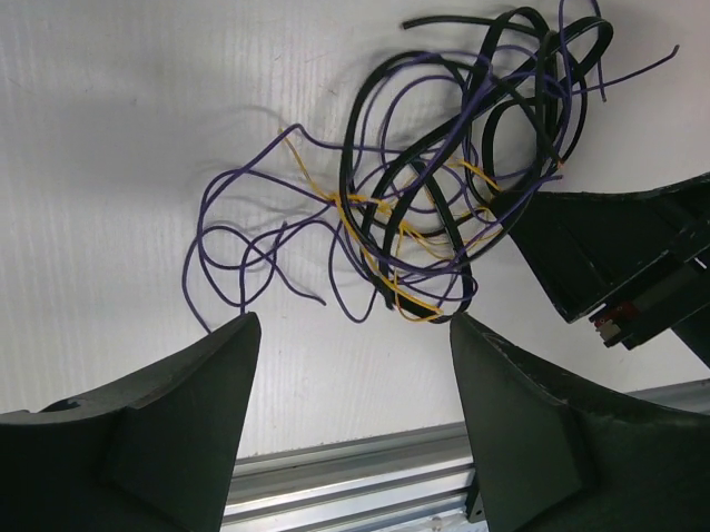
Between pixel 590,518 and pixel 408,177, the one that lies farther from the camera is pixel 408,177.
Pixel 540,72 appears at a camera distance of 226 mm.
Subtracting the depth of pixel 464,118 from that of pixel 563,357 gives 132 mm.
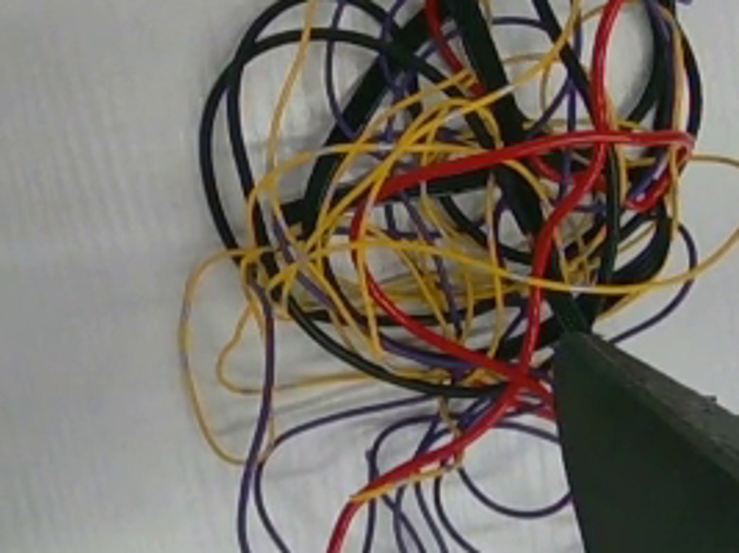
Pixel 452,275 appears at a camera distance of 291 mm.
